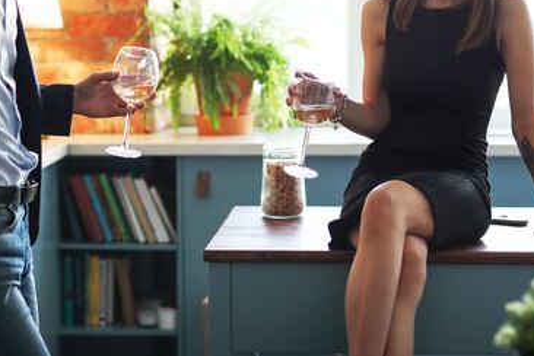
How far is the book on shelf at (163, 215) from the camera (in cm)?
442.6
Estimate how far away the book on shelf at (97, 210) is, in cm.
445.3
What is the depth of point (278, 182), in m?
3.385
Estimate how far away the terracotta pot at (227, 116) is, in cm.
453.1
